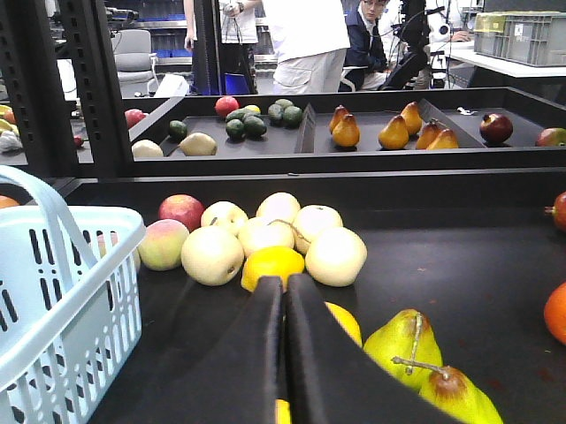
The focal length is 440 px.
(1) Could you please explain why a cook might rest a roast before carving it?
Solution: Resting a roast helps it keep more of its juices when it is carved.
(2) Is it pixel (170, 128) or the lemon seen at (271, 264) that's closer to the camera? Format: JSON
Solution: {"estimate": "lemon seen at (271, 264)"}
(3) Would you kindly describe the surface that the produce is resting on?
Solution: The produce is resting on dark, tray-like display surfaces with raised edges.
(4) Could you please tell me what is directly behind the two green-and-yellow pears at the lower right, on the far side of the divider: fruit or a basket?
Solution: Fruit
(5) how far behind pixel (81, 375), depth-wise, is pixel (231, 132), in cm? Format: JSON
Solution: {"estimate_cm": 89.5}
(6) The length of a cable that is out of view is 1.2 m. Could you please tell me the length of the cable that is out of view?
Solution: The cable that is out of view is 1.2 m long.
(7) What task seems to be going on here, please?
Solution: Picking or sorting fruit
